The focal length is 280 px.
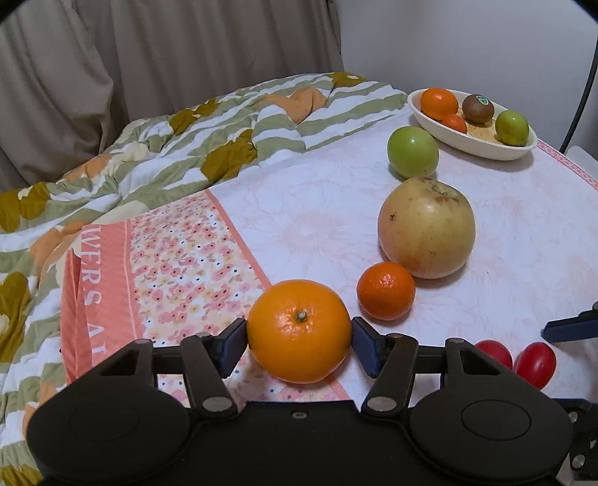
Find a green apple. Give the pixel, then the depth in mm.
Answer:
(412, 151), 230 mm

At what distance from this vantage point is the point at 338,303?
0.143m

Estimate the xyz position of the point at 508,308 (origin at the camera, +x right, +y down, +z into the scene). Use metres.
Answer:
(0.156, 0.036, 0.164)

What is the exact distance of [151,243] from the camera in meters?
0.254

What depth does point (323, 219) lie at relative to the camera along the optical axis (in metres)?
0.241

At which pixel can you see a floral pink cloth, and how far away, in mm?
(168,269), 227 mm

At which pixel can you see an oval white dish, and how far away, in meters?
(471, 142), 0.252 meters

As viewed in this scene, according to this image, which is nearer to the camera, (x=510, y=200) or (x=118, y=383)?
(x=118, y=383)

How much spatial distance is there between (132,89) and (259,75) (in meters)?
0.637

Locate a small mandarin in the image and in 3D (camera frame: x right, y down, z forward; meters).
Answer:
[386, 291], at (0.050, 0.017, 0.156)

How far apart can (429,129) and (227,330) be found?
0.325 meters

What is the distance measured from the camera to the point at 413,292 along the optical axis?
0.164 m

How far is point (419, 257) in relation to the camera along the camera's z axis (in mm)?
165

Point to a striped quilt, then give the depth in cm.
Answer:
[187,150], 75.2 cm

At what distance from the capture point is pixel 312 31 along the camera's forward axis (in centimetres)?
108.5

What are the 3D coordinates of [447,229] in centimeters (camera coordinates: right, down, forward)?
(9.0, -1.9, 15.3)

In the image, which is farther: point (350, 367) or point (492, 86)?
point (492, 86)

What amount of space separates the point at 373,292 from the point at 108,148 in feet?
3.850

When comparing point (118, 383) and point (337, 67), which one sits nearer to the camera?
point (118, 383)

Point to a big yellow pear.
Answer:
(426, 228)

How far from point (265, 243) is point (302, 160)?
0.424ft

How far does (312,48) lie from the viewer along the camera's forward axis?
117.6cm

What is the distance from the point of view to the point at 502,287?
175mm
